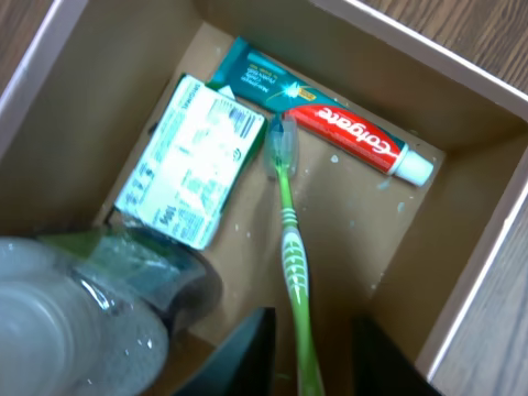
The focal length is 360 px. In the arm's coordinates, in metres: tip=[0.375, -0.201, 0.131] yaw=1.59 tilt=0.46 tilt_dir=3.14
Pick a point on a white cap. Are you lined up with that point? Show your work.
White cap: at (414, 169)
Going straight down, the gripper lands at: (308, 253)
Offset right in the picture ≈ 0.065 m
Offset up in the picture ≈ 0.054 m
Picture right, in the arm's axes = (cos(yaw), sin(yaw)) = (cos(1.59), sin(1.59)) = (-0.019, 1.000)
Picture up, in the arm's axes = (-sin(yaw), cos(yaw)) = (-1.000, -0.019)
Move = offset right × picture right + offset up × picture up = 0.065 × (-0.019, 1.000) + 0.054 × (-1.000, -0.019) = (-0.055, 0.064) m
New position = tip + move = (0.375, -0.201) + (-0.055, 0.064) = (0.320, -0.137) m
Length of the move = √((-0.055)² + 0.064²) = 0.084 m
Lined up (within 0.02 m)? 0.084 ≥ 0.02, so no
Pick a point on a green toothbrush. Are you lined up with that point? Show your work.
Green toothbrush: at (282, 136)
Going straight down, the gripper lands at: (308, 253)
Offset right in the picture ≈ -0.016 m
Offset up in the picture ≈ 0.071 m
Picture right, in the arm's axes = (cos(yaw), sin(yaw)) = (cos(1.59), sin(1.59)) = (-0.019, 1.000)
Picture up, in the arm's axes = (-sin(yaw), cos(yaw)) = (-1.000, -0.019)
Move = offset right × picture right + offset up × picture up = -0.016 × (-0.019, 1.000) + 0.071 × (-1.000, -0.019) = (-0.071, -0.017) m
New position = tip + move = (0.375, -0.201) + (-0.071, -0.017) = (0.304, -0.218) m
Length of the move = √((-0.071)² + (-0.017)²) = 0.073 m
Lined up (within 0.02 m)? 0.073 ≥ 0.02, so no
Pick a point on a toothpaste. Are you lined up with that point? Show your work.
Toothpaste: at (260, 80)
Going straight down, the gripper lands at: (308, 253)
Offset right in the picture ≈ -0.030 m
Offset up in the picture ≈ 0.107 m
Picture right, in the arm's axes = (cos(yaw), sin(yaw)) = (cos(1.59), sin(1.59)) = (-0.019, 1.000)
Picture up, in the arm's axes = (-sin(yaw), cos(yaw)) = (-1.000, -0.019)
Move = offset right × picture right + offset up × picture up = -0.030 × (-0.019, 1.000) + 0.107 × (-1.000, -0.019) = (-0.106, -0.032) m
New position = tip + move = (0.375, -0.201) + (-0.106, -0.032) = (0.269, -0.233) m
Length of the move = √((-0.106)² + (-0.032)²) = 0.111 m
Lined up (within 0.02 m)? 0.111 ≥ 0.02, so no
